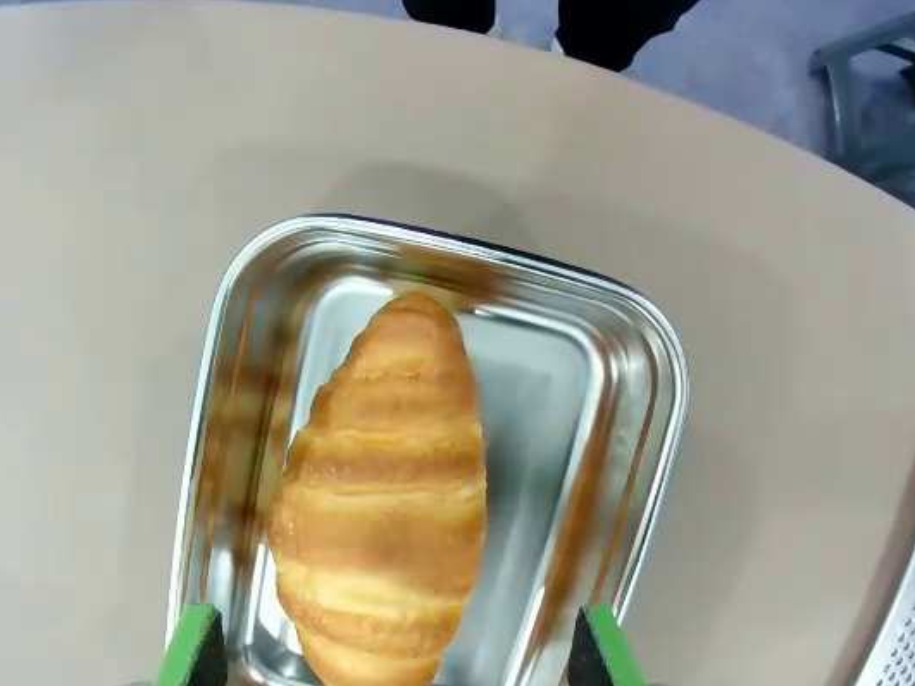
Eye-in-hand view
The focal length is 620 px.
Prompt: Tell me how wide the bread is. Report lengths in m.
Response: 0.065 metres.

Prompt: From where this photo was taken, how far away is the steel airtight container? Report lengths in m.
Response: 0.167 metres.

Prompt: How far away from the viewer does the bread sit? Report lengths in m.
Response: 0.173 metres.

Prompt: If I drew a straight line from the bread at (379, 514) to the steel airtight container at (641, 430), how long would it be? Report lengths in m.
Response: 0.077 metres.

